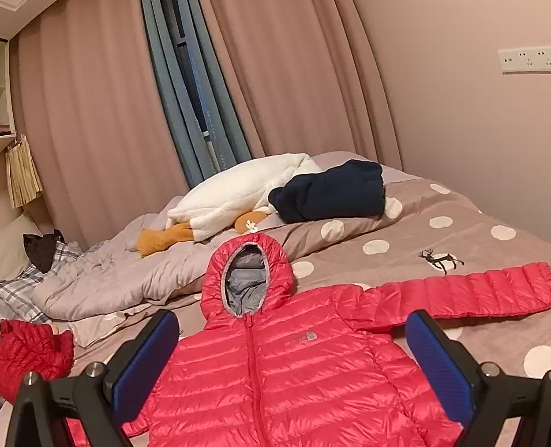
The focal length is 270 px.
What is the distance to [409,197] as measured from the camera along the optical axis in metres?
0.69

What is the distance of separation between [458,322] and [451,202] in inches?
17.42

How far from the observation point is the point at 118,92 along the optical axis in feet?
3.83

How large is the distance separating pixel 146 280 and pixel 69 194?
44.30 inches

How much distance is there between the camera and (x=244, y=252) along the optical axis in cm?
60.5

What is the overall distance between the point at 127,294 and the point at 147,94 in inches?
41.07

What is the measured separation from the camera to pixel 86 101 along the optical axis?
114.5 centimetres

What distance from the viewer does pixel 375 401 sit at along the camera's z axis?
23.9 centimetres

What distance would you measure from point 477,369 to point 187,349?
47.7 cm

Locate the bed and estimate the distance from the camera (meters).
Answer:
[504, 336], 0.257 meters

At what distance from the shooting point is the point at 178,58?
1176 mm

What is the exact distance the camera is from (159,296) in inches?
25.87

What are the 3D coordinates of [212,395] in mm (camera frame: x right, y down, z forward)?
(-94, 244, 323)

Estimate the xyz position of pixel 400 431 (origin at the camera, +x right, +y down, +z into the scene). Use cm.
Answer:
(12.6, 21.6, 19.6)

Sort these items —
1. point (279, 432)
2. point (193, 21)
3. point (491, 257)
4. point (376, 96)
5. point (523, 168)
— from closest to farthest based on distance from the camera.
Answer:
point (279, 432) < point (491, 257) < point (523, 168) < point (193, 21) < point (376, 96)

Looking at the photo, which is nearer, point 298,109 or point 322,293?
point 322,293

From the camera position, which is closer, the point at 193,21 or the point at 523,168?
the point at 523,168

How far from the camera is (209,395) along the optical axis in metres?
0.32
